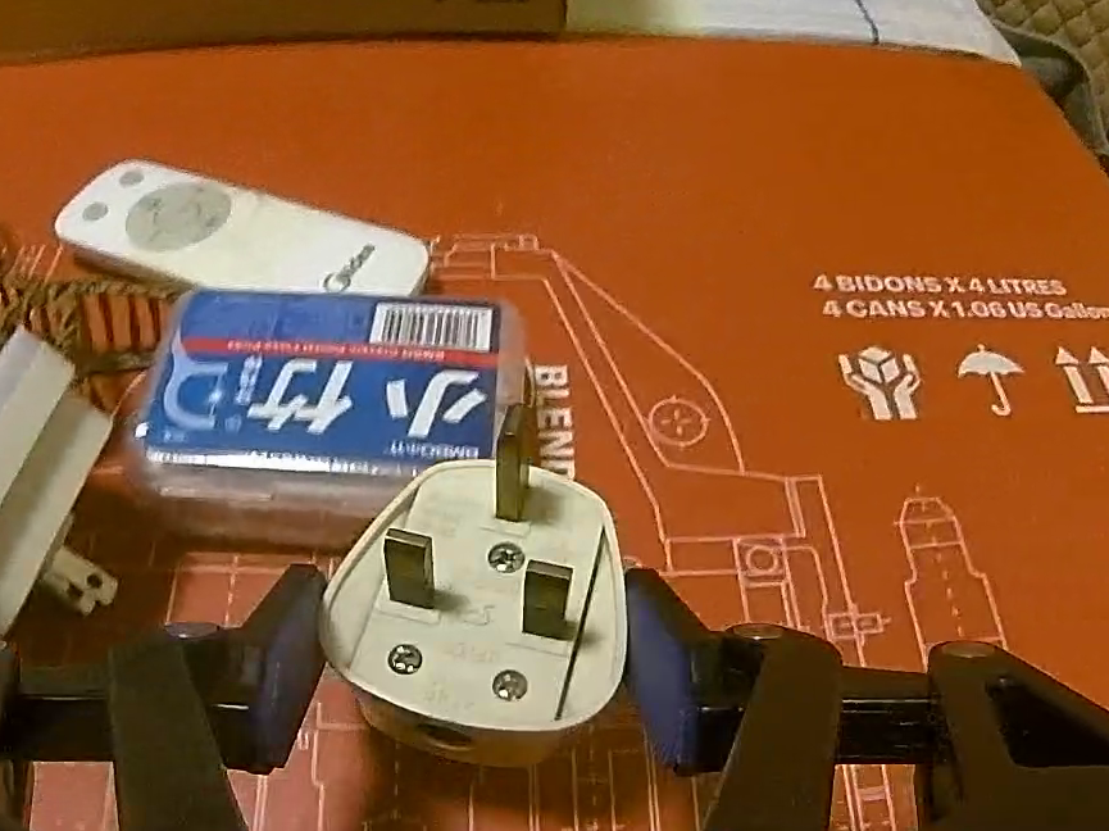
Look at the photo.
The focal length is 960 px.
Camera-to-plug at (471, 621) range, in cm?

12.5 cm

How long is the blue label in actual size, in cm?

7.6 cm

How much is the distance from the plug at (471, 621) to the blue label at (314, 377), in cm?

9.0 cm

